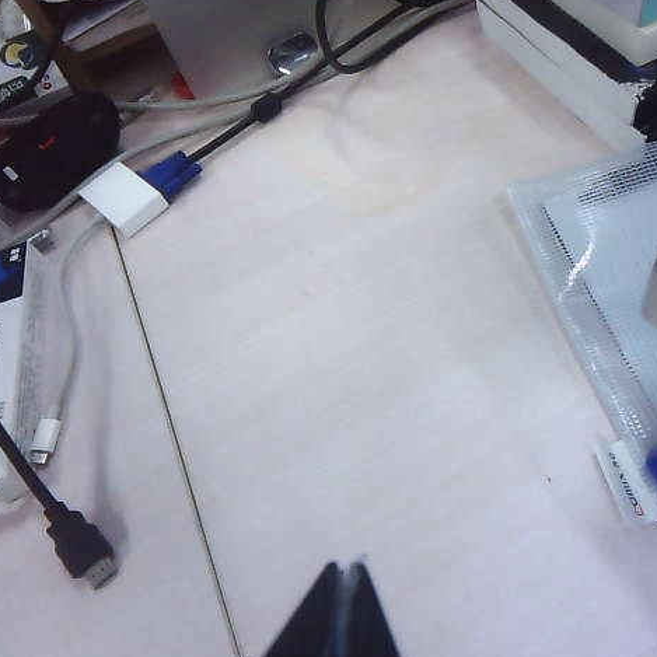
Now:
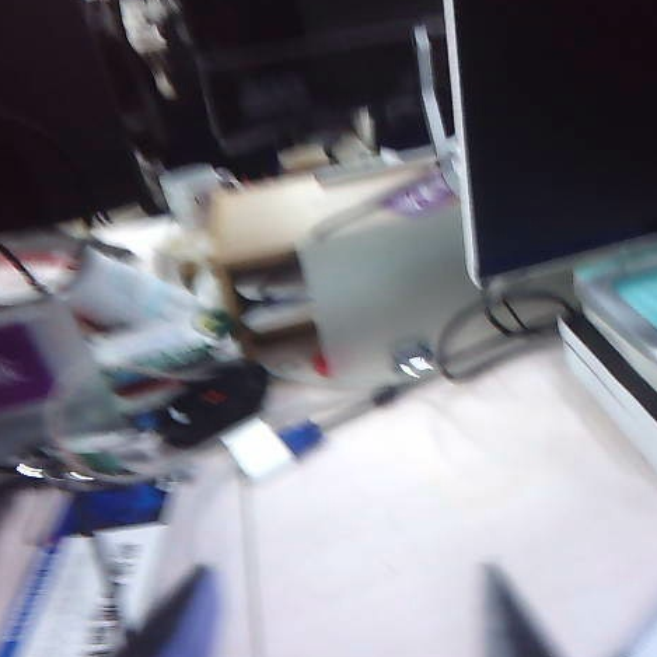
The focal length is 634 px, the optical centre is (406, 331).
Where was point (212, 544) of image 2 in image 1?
[90, 308]
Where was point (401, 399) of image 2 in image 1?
[287, 109]
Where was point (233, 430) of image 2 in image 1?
[90, 181]
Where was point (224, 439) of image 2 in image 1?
[82, 193]
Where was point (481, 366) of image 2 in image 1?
[380, 51]
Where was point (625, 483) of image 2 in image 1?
[559, 151]
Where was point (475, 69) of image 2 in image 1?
out of view
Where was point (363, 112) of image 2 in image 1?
out of view
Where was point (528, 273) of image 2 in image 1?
out of view
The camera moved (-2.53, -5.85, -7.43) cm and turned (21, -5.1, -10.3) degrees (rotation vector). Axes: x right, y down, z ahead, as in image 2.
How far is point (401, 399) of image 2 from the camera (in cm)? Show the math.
In image 1: (287, 109)
Lens distortion: small
Corrected for the turn = (287, 109) rotated by (-21, 5.1, 10.3) degrees = (369, 338)
Disparity in y = 338 - 399 = -61 px
Pixels from centre = 338 - 331 = 7 px
Depth = (focal length * move down - pixels from centre * move ahead) / disparity = (634 * (-5.85) - 7 * (-7.43)) / (-61) = (-3708.9 - (-52.01)) / (-61) = -3656.89 / (-61) = 59.9 cm
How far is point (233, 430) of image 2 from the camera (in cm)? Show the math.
In image 1: (90, 181)
Lens distortion: small
Corrected for the turn = (90, 181) rotated by (-21, 5.1, 10.3) degrees = (176, 371)
Disparity in y = 371 - 430 = -59 px
Pixels from centre = 371 - 331 = 40 px
Depth = (focal length * move down - pixels from centre * move ahead) / disparity = (634 * (-5.85) - 40 * (-7.43)) / (-59) = (-3708.9 - (-297.2)) / (-59) = -3411.7 / (-59) = 57.8 cm
